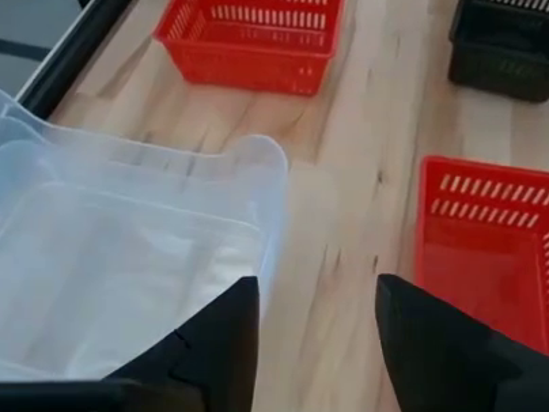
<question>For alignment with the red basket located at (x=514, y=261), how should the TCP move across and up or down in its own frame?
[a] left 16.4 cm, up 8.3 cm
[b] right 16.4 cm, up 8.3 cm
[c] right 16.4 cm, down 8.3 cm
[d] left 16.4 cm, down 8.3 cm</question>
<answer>[c]</answer>
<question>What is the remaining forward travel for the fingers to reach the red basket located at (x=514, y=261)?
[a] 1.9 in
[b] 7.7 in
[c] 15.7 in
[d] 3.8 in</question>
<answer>[b]</answer>
